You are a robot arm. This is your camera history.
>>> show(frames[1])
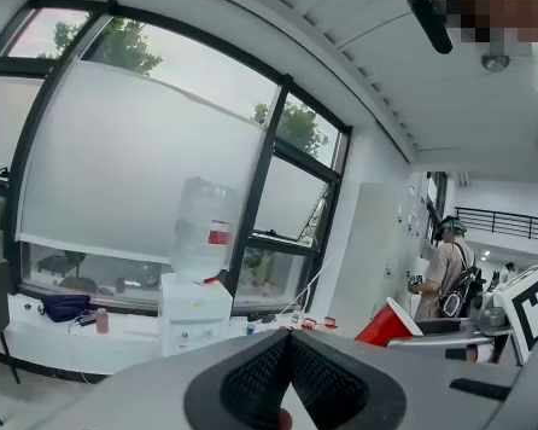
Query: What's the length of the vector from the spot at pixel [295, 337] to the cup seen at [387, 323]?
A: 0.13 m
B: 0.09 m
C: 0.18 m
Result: A
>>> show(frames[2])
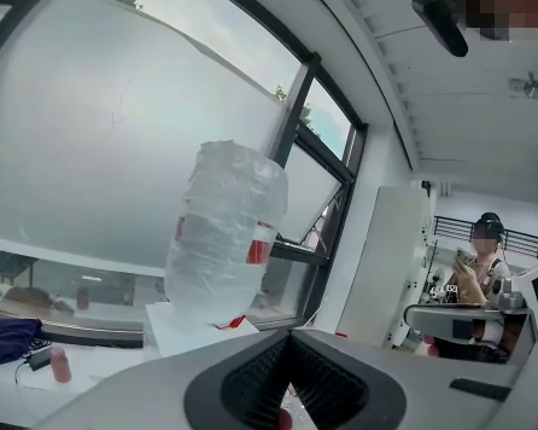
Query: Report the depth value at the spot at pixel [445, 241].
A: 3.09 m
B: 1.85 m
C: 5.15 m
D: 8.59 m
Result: C
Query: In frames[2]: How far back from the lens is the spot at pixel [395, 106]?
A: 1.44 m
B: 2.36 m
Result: A
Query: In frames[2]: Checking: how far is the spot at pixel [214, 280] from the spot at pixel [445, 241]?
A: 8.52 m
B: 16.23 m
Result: A
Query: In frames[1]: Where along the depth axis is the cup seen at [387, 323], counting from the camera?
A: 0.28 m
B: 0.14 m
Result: B
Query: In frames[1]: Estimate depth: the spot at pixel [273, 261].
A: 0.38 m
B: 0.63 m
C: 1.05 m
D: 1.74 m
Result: D
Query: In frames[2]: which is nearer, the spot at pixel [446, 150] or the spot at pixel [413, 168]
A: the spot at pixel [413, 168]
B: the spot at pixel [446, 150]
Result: B
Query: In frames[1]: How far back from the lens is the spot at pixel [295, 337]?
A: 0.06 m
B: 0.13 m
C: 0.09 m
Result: C
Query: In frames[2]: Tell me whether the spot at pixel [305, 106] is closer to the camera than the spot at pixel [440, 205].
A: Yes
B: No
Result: A
